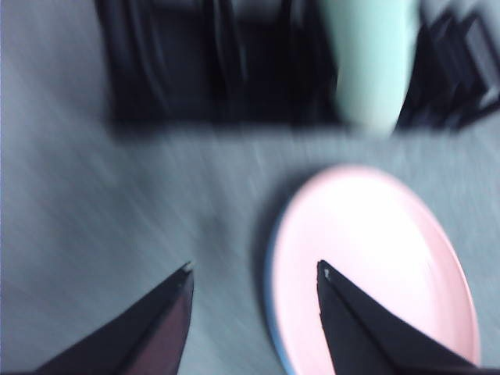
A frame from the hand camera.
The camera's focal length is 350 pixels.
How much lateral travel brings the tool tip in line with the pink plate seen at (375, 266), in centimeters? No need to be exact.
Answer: 11 centimeters right or so.
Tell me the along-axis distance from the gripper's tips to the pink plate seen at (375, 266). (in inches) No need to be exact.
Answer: About 7 inches along the axis.
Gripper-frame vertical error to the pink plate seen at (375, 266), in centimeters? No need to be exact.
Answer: You'd move 11 centimeters down.
